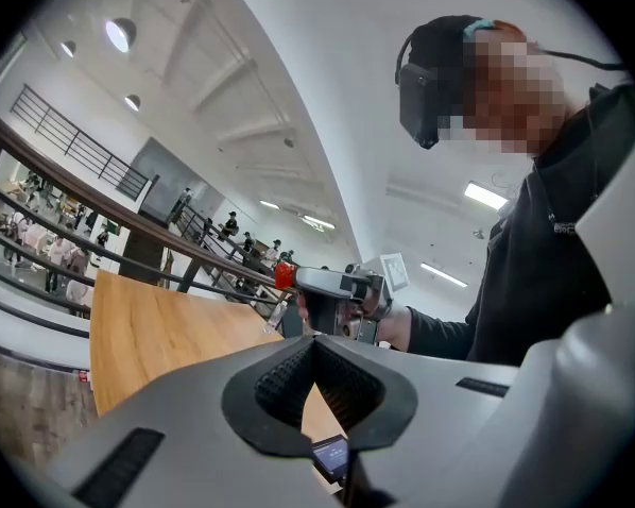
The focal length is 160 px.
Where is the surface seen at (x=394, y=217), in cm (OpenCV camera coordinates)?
(146.0, -70.2, 285.3)

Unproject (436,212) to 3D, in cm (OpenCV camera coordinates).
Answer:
(185.6, -66.3, 213.6)

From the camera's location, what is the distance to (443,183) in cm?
169.4

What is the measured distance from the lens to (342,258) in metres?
4.354

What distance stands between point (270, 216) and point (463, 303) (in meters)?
6.356

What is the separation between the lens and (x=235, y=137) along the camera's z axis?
2.931m

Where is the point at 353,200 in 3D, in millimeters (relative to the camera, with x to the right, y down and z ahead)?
(369, -559, 1609)

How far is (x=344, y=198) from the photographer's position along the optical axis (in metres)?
1.441

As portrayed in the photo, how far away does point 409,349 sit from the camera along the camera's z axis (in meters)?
0.253

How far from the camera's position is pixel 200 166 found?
3.483 m

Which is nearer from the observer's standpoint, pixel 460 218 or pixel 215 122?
pixel 460 218

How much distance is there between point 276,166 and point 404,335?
3.902m

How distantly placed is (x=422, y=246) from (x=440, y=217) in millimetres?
970

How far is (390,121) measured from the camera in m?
1.430

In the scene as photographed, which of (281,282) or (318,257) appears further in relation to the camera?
(318,257)

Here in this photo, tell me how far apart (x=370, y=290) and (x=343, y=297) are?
1.64 inches

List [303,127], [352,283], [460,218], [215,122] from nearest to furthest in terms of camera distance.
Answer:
[352,283]
[303,127]
[460,218]
[215,122]

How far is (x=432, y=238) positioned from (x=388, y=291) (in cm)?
320.9

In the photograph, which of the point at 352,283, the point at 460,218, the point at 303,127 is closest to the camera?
the point at 352,283

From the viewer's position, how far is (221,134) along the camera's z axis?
3.087 metres

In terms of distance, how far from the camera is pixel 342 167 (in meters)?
1.224

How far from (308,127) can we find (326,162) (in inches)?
11.23

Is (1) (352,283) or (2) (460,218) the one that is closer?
(1) (352,283)
